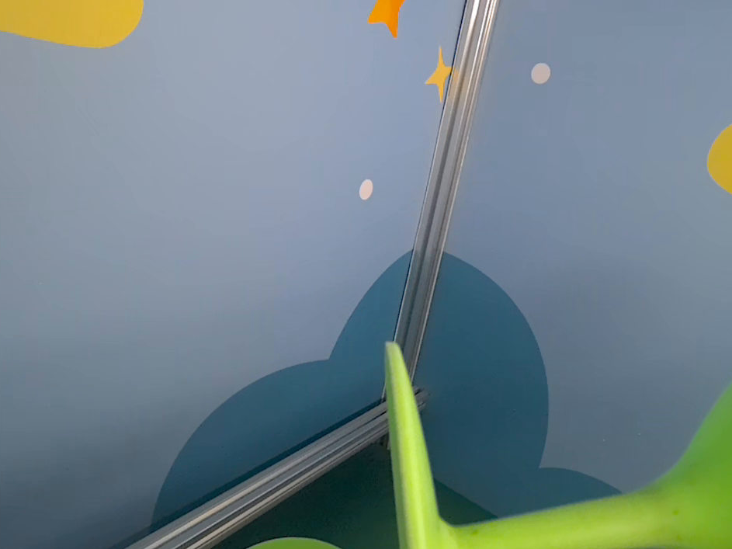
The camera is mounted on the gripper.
What's the camera's distance to the point at column 248, row 174? No need to be exact.
518 millimeters.
Estimate depth: the point at column 12, row 93. No need to be exact.
359 millimeters.
Please estimate how far the point at column 590, row 37 lies from the point at column 60, row 210. No need to be exact.
604 millimeters.
For this image, determine the depth of the point at column 590, row 37. No need to be exact.
648 millimeters.
How far does the point at column 424, row 264 lie from the point of view of this shot? No need to be exact.
810 millimeters.
Give me the range from the camera to the point at column 60, row 210. No need to be exact.
401 millimeters.
Find the real distance, not the image one, between the point at column 424, row 264 and the point at column 595, row 71. No need to be exact.
345 millimeters.
